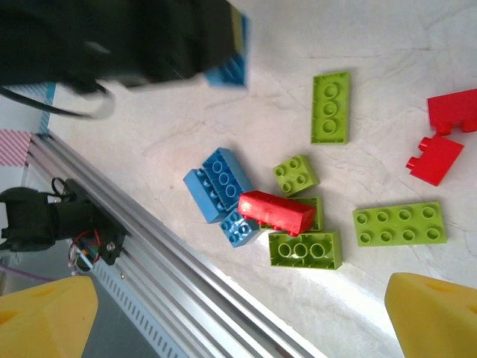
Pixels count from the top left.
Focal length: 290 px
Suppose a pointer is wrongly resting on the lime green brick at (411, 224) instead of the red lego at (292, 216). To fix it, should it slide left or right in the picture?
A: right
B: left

B

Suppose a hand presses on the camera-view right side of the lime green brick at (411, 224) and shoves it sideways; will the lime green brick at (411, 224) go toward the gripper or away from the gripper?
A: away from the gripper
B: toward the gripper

B

